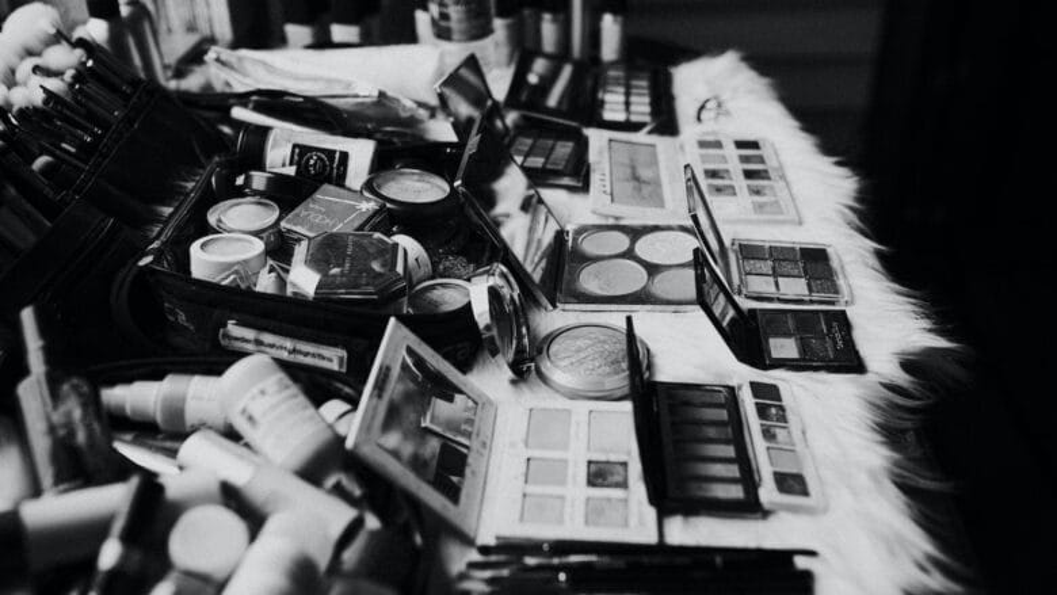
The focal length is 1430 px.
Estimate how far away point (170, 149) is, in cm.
99.1
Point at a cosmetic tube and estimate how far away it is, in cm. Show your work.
Pixel: (268, 485)
Edge pixels: (184, 441), (357, 531)
Size in the image = √((357 - 184)² + (531 - 441)²) = 195 px
Physical size ≈ 9.9 cm
Depth = focal length · physical size / size in the image = 1430 · 9.9 / 195 = 72.6 cm
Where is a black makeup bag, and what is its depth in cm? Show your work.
Pixel: (258, 312)
Edge pixels: (122, 271), (469, 361)
Size in the image = √((469 - 122)² + (361 - 271)²) = 358 px
Physical size ≈ 21.4 cm
Depth = focal length · physical size / size in the image = 1430 · 21.4 / 358 = 85.5 cm
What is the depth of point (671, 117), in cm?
118.0
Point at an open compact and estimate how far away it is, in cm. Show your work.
Pixel: (769, 260)
Edge pixels: (690, 217), (848, 302)
Size in the image = √((848 - 690)² + (302 - 217)²) = 179 px
Physical size ≈ 12.1 cm
Depth = focal length · physical size / size in the image = 1430 · 12.1 / 179 = 96.7 cm
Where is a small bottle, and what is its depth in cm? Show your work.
Pixel: (170, 403)
Edge pixels: (100, 395), (222, 408)
Size in the image = √((222 - 100)² + (408 - 395)²) = 123 px
Physical size ≈ 6.8 cm
Depth = focal length · physical size / size in the image = 1430 · 6.8 / 123 = 79.1 cm
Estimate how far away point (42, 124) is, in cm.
93.5
